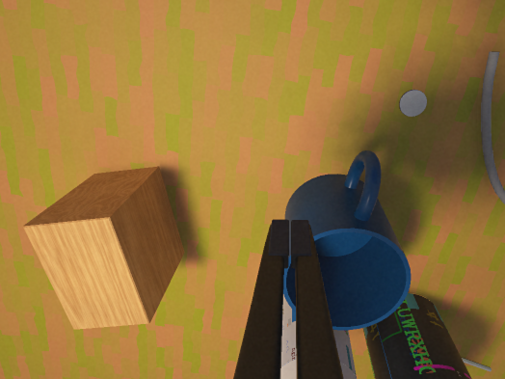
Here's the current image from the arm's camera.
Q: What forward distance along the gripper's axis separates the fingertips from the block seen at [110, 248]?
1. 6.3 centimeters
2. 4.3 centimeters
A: 2. 4.3 centimeters
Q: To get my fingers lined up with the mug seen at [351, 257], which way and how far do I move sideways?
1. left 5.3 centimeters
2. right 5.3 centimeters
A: 2. right 5.3 centimeters
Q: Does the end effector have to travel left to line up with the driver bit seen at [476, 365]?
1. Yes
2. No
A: 2. No
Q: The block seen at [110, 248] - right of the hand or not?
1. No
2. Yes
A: 1. No
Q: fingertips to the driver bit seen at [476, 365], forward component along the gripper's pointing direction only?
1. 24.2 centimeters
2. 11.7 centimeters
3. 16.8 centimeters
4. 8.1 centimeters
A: 2. 11.7 centimeters
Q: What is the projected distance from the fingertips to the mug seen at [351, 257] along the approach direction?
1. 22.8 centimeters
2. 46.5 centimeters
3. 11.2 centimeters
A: 3. 11.2 centimeters
